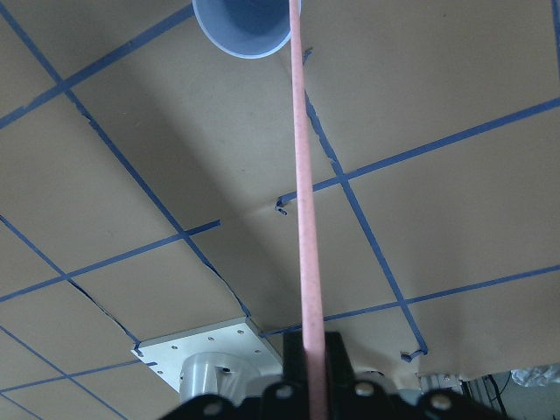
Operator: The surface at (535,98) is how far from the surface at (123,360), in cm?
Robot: 80.3 cm.
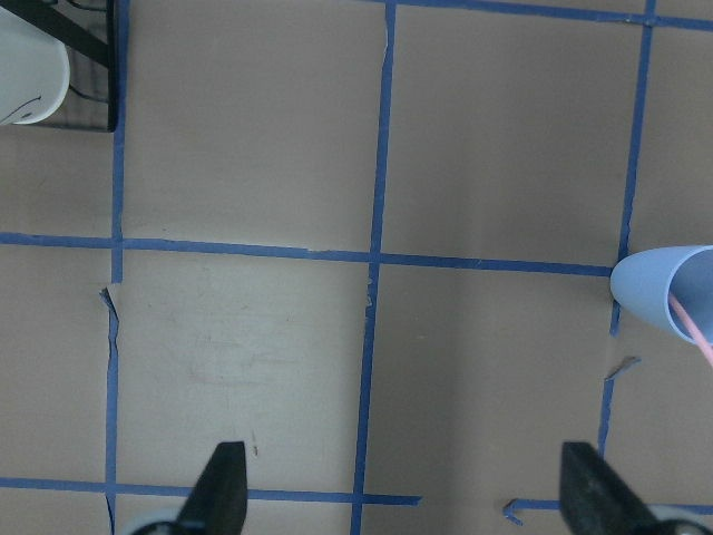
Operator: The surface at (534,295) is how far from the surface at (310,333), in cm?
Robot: 21.9 cm.
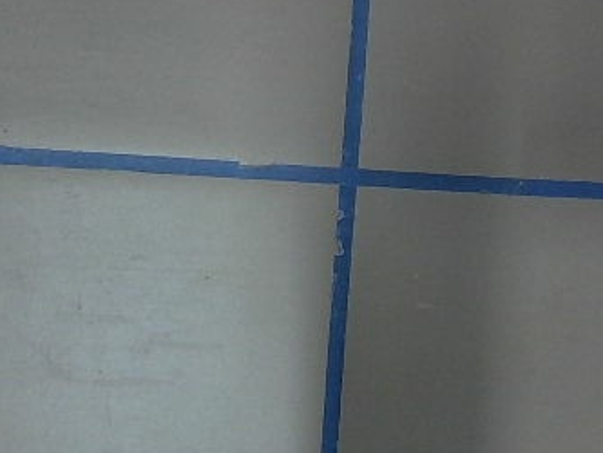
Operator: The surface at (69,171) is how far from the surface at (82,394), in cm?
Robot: 13.1 cm.
